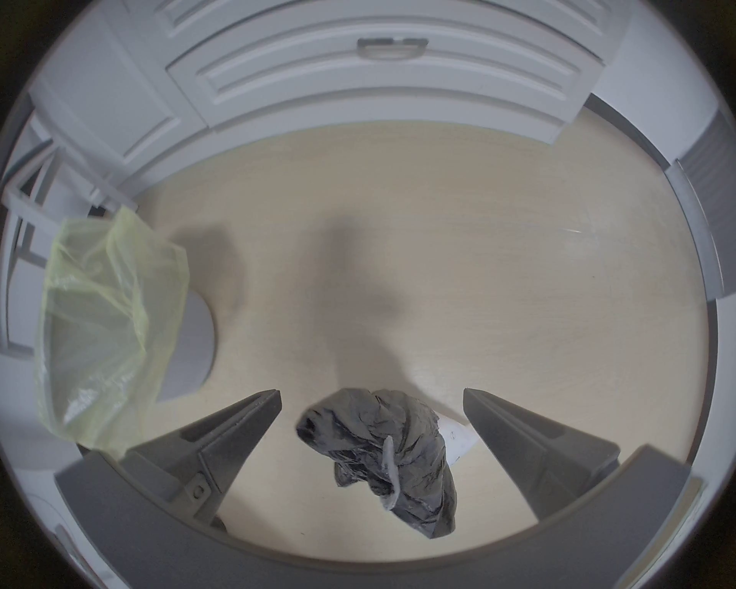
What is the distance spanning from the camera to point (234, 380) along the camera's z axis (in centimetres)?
24.1

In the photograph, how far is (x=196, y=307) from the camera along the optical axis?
0.862ft

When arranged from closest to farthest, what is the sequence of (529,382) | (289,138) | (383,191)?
(529,382), (383,191), (289,138)

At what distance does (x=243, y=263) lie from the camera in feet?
0.930

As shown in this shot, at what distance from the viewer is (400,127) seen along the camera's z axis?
0.327 metres

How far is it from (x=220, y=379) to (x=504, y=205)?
1.719 feet

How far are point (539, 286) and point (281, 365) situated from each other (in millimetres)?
385

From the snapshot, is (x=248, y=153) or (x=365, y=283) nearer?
(x=365, y=283)

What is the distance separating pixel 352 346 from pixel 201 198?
1.498 feet

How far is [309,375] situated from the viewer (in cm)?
23.7

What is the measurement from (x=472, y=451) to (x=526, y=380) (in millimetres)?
118

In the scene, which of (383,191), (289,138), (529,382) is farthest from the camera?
(289,138)

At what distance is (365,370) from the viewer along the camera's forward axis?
0.234 metres

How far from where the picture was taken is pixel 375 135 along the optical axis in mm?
324

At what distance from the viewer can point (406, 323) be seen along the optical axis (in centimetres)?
24.3

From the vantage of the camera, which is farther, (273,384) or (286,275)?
(286,275)

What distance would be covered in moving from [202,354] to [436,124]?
59.5 centimetres

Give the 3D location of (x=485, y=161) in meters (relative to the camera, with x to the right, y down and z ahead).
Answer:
(0.220, -0.251, 0.296)

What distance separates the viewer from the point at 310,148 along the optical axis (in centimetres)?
32.9

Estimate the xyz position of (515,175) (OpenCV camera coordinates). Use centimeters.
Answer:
(27.8, -22.6, 28.6)

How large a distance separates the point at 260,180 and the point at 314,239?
197 mm

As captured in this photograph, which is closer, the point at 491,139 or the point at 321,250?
the point at 321,250

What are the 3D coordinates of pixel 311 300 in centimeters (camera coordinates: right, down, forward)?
(-7.6, 0.6, 25.9)
